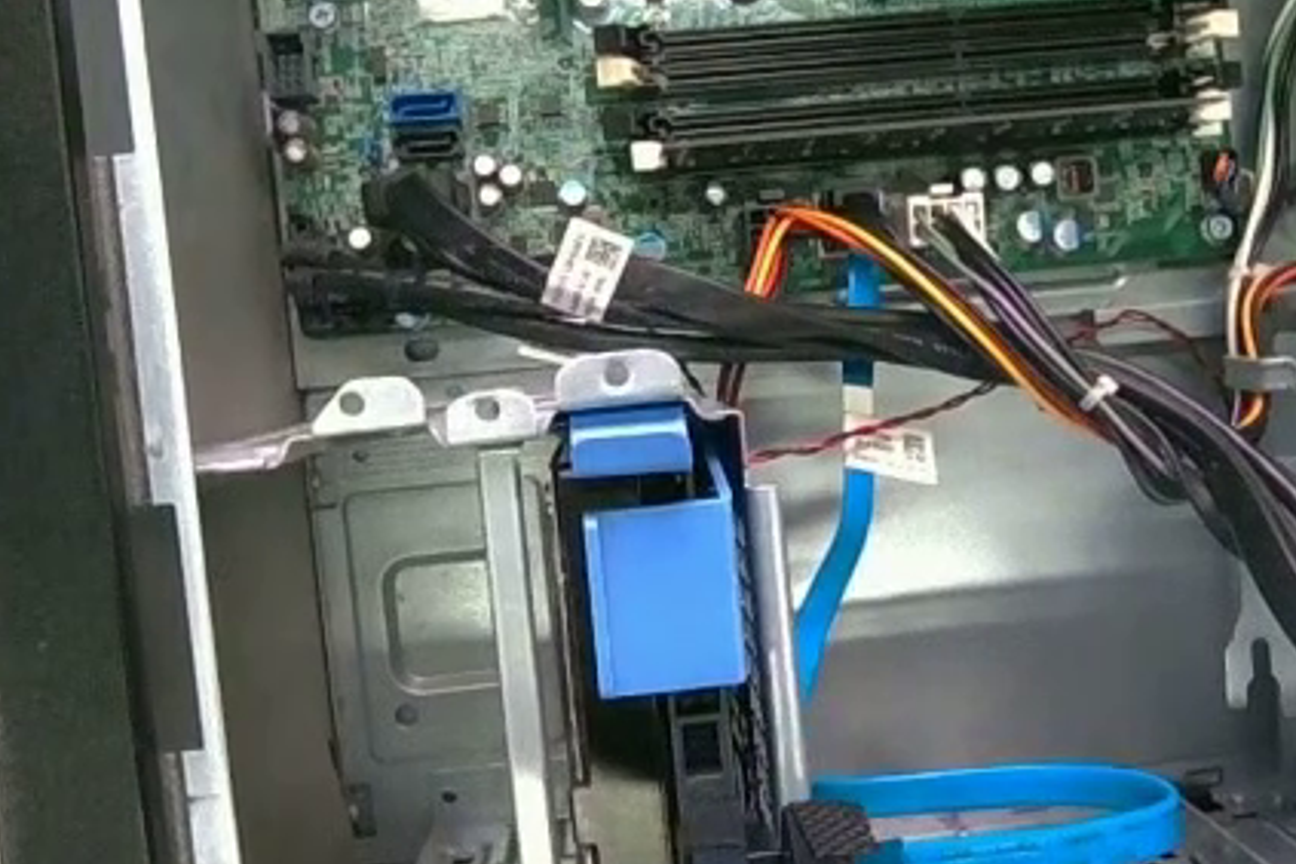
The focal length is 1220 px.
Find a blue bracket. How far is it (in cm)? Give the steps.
Pixel: (666, 568)
Endpoints: (642, 405), (674, 691)
Span in the image = √((674 − 642)² + (691 − 405)²) = 288 px
Actual span ≈ 4.0 cm
Depth = focal length × actual span / span in the image = 1220 × 4.0 / 288 = 16.9 cm
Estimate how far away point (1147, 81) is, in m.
0.308
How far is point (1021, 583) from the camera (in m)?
0.337
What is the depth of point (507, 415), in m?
0.167
